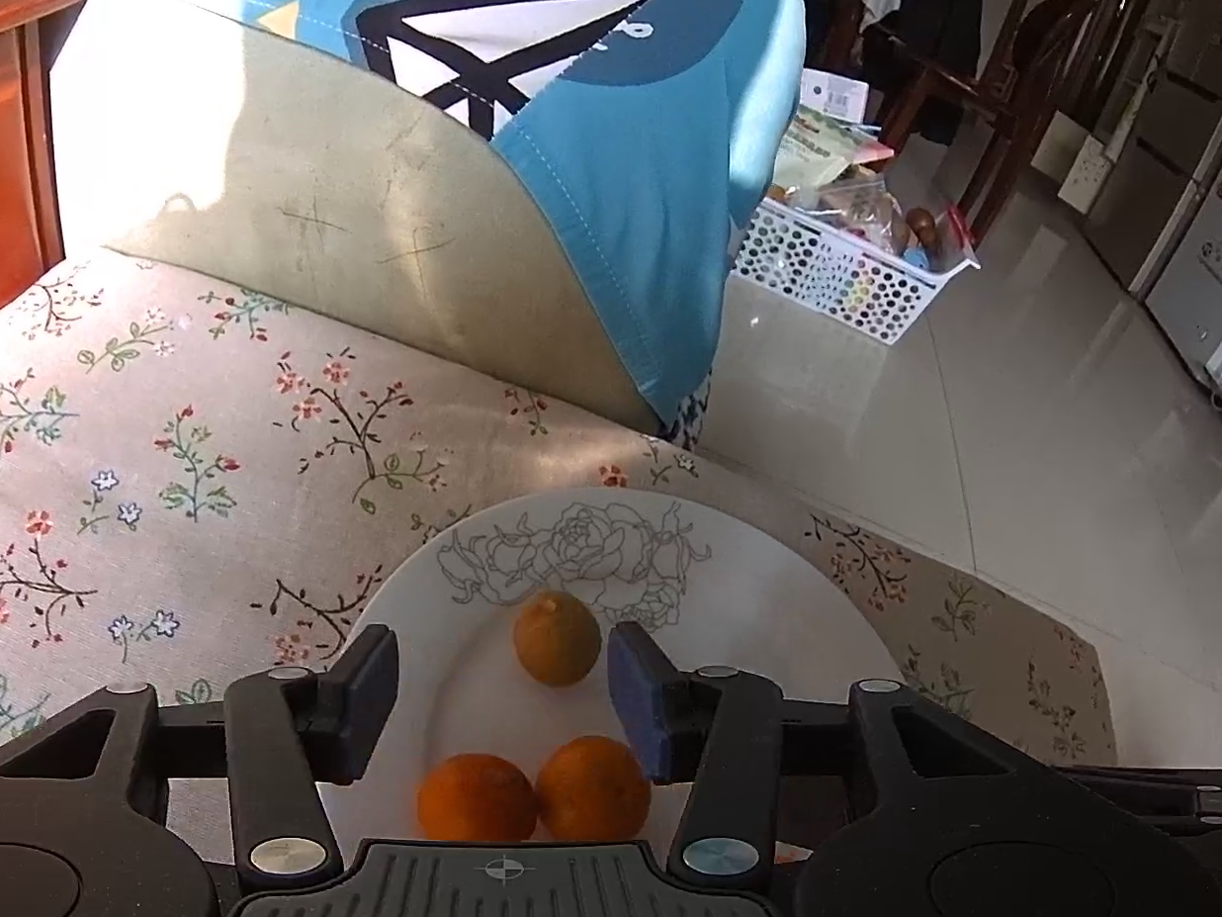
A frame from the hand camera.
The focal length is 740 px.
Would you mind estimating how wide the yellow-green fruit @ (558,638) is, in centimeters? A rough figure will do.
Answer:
3
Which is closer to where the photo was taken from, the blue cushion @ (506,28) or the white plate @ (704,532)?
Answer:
blue cushion
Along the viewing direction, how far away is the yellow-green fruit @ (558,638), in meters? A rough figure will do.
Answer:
0.22
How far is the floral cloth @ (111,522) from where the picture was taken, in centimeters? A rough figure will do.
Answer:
23
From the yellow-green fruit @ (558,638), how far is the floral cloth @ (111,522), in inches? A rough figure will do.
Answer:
6
